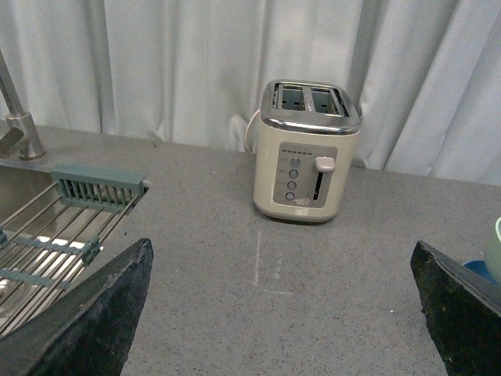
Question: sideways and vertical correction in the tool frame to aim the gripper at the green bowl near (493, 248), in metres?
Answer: 0.257 metres right, 0.156 metres down

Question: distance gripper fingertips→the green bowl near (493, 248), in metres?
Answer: roughly 0.352 metres

